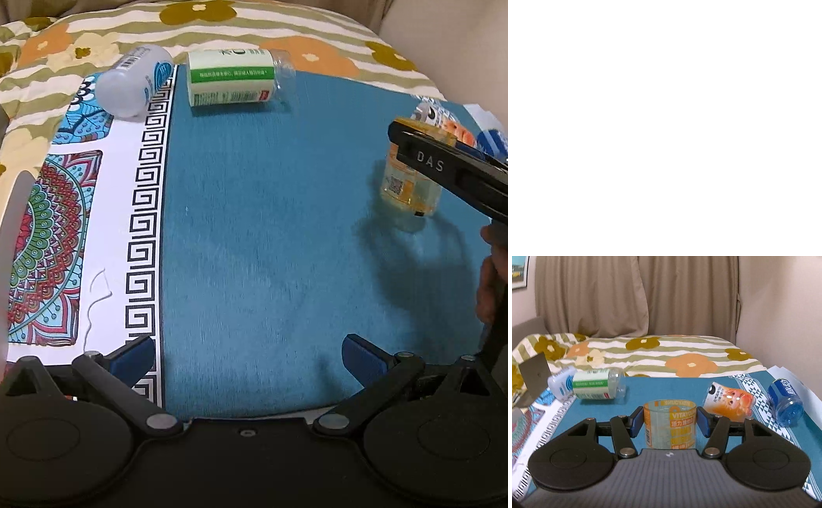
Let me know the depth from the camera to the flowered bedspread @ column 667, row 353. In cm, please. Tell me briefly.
93.3 cm or so.
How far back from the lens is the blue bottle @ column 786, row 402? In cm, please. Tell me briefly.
I'd say 19.5 cm.
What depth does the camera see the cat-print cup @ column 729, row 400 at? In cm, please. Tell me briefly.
Estimated at 21.2 cm.
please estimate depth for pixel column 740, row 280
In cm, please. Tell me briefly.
103.7 cm.
